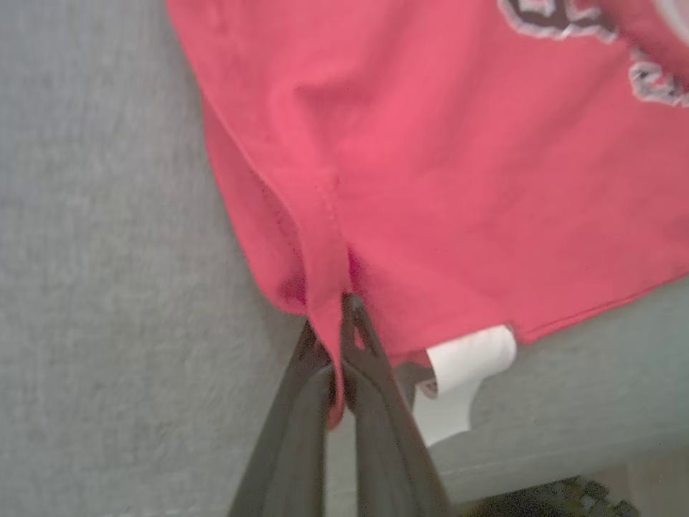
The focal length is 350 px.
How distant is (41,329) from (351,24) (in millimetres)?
135

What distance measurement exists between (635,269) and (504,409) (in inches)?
3.46

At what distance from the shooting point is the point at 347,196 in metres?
0.12

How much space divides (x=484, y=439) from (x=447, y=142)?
0.377 feet

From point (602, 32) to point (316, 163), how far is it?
175mm

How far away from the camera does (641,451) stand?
17.7 cm

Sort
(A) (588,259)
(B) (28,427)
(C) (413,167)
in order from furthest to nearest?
(A) (588,259), (C) (413,167), (B) (28,427)

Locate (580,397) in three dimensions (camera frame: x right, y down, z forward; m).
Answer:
(0.103, 0.061, 0.150)

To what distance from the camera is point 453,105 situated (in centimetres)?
13.3

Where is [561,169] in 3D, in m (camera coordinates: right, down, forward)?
(0.093, -0.038, 0.151)

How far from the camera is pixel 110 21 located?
0.10 meters

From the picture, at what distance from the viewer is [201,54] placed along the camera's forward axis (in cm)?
10.2

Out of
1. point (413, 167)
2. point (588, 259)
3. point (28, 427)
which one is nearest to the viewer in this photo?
point (28, 427)

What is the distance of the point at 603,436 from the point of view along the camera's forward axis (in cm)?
16.1

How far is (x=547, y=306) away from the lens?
0.14 meters

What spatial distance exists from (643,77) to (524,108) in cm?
9.2

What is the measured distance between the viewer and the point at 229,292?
4.14 inches

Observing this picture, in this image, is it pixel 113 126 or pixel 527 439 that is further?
pixel 527 439

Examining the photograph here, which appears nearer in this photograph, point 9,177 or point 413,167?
point 9,177

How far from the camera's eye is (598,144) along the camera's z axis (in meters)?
0.16

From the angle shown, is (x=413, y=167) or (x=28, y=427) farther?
(x=413, y=167)

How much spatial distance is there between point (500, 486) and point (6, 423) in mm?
180

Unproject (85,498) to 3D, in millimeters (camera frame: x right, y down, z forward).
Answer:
(-74, 69, 92)
